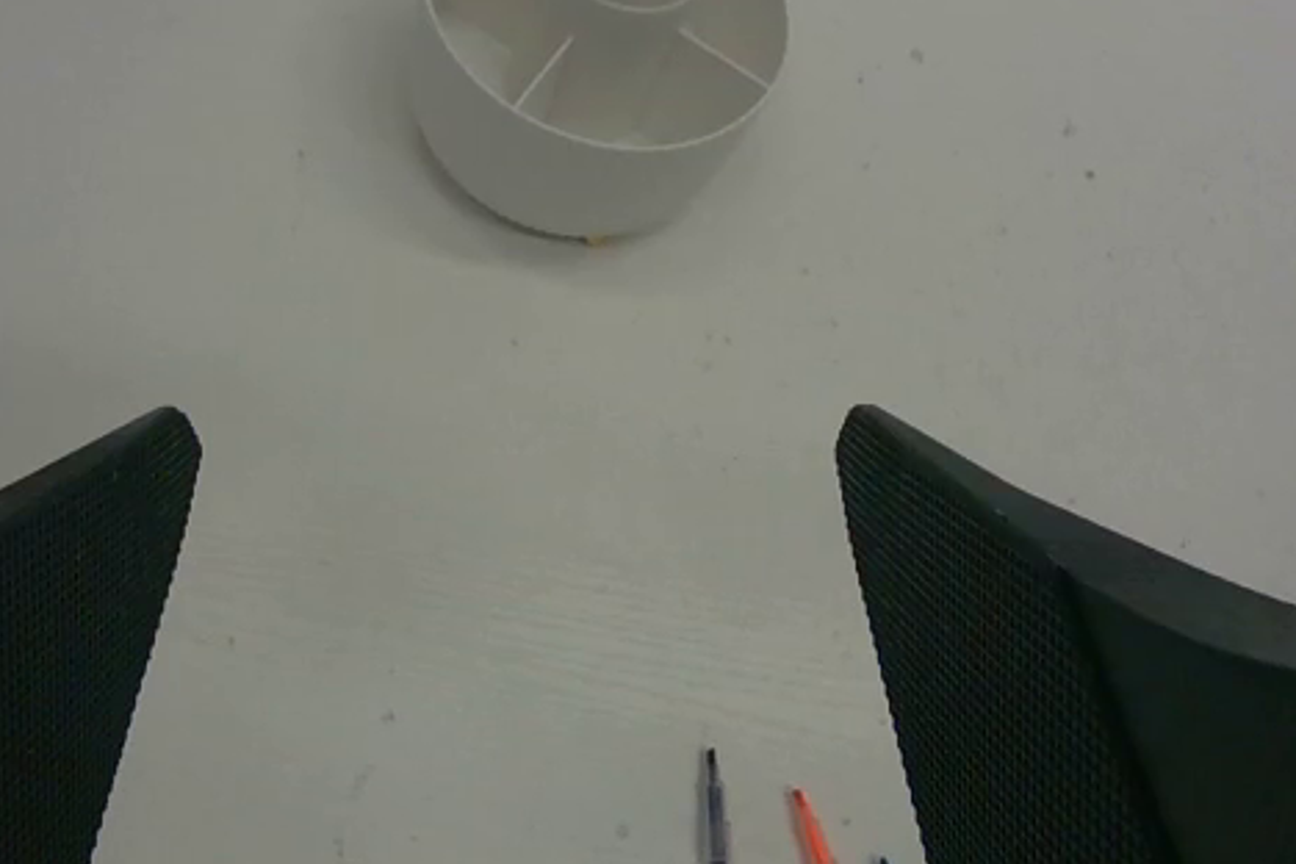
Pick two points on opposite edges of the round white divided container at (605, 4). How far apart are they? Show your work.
Actual span ≈ 13.8 cm
Edges: (430, 24), (779, 68)
Span in pixels = √((779 − 430)² + (68 − 24)²) = 352 px
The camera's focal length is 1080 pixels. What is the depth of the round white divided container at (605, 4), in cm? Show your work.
Distance = focal length × actual span ÷ span in pixels = 1080 × 13.8 ÷ 352 = 42.3 cm
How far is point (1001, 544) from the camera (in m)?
0.099
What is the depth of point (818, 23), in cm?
56.4
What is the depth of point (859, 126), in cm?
54.0
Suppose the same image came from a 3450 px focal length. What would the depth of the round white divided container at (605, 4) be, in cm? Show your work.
Distance = focal length × actual span ÷ span in pixels = 3450 × 13.8 ÷ 352 = 135.3 cm
